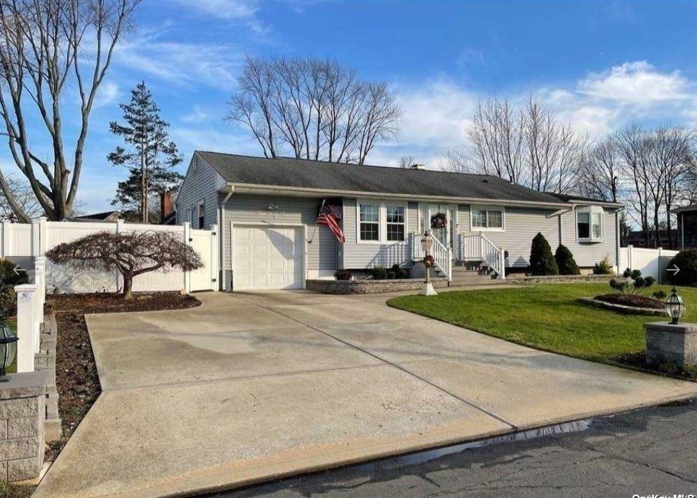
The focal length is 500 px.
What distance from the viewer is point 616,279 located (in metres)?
17.7

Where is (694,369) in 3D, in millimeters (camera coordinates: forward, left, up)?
(6726, -4669, -1623)

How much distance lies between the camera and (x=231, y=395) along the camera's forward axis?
5.37 meters

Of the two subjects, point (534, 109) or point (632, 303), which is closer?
point (632, 303)

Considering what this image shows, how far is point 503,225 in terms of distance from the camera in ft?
66.2

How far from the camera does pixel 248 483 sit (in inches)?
141

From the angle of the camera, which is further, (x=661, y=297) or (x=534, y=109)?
(x=534, y=109)

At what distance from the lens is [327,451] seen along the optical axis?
410 centimetres

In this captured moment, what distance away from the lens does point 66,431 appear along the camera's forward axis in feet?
14.4

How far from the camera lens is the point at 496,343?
8.33 meters

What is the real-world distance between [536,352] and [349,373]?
331cm

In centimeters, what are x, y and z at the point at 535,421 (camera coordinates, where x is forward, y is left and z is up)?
(487, -184, -170)

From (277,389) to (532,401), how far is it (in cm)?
284

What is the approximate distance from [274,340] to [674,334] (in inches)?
230

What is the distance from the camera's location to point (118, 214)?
37698 mm

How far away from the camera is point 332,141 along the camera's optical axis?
38.6m

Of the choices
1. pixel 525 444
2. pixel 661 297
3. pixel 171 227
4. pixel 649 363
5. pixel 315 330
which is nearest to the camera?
pixel 525 444

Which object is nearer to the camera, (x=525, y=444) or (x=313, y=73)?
(x=525, y=444)

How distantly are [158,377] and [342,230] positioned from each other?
1121 centimetres

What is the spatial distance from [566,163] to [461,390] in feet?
123

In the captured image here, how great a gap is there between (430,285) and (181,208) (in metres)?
12.8

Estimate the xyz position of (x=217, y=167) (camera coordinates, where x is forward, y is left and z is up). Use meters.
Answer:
(16.18, 4.27, 2.65)

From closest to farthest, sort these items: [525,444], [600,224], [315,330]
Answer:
[525,444]
[315,330]
[600,224]
